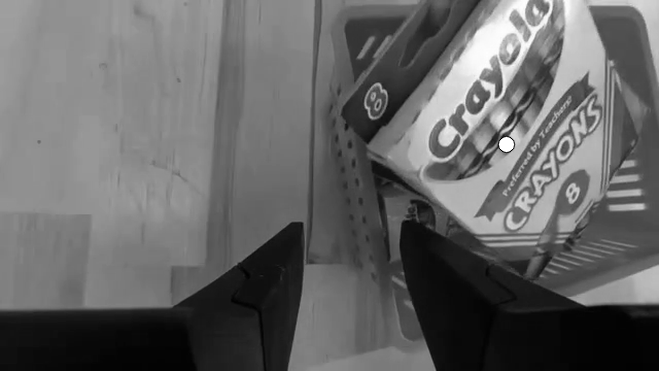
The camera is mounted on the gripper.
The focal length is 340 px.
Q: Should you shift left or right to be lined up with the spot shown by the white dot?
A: right
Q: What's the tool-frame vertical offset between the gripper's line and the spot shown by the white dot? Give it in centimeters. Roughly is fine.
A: up 3
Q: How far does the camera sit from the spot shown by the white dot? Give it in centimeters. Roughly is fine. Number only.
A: 10
